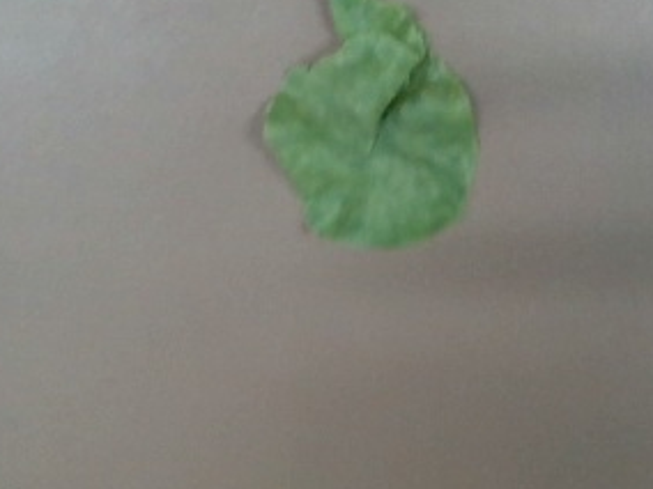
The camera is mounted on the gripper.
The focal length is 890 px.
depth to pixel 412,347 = 492 mm
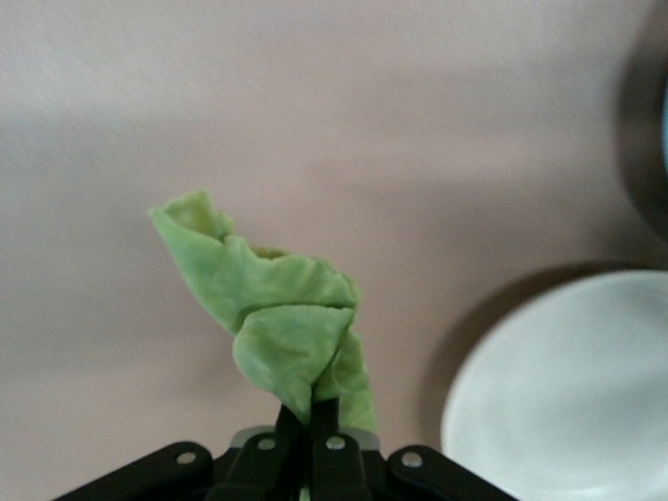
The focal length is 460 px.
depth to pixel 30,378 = 283 mm
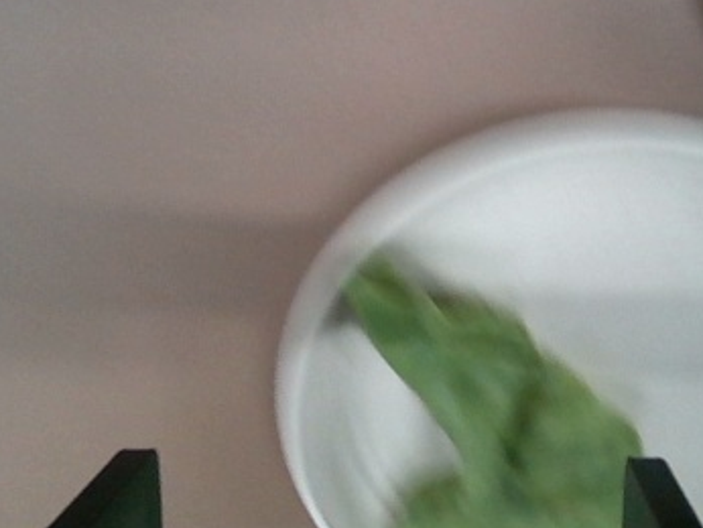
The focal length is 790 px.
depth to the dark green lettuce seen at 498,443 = 253 mm
